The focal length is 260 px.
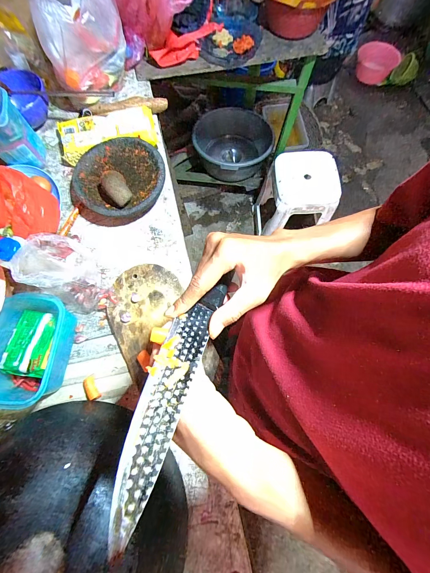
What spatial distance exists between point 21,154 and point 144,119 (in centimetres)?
30.3

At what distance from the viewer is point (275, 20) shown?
78.5 cm

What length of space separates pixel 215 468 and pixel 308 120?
2186mm

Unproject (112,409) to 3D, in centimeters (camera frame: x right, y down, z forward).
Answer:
(-18.9, 22.9, 48.3)

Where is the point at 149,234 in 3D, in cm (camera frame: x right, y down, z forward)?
(-15.6, -12.3, 62.1)

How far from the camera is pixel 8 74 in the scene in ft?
2.149

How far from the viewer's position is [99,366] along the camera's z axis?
53.9cm

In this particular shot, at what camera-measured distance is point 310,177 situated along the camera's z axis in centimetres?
116.3

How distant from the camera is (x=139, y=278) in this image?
0.575 meters

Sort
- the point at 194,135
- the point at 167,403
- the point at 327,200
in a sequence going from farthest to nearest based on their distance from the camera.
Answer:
the point at 194,135 > the point at 327,200 > the point at 167,403

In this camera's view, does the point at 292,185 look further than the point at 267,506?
Yes

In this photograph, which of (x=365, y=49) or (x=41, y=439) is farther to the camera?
(x=365, y=49)

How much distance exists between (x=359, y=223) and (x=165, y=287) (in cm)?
38.5

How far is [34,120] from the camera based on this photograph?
662 millimetres

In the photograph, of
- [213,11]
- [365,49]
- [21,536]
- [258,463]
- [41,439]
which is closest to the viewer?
[258,463]

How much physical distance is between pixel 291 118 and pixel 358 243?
1000mm

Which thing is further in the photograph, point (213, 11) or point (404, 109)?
point (404, 109)

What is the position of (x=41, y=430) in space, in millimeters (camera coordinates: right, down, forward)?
(-277, 230, 415)

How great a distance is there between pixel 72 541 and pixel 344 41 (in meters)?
2.407

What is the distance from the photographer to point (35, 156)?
63.3cm

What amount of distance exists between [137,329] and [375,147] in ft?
6.835

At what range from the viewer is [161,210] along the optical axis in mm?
638

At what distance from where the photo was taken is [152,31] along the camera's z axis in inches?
28.29
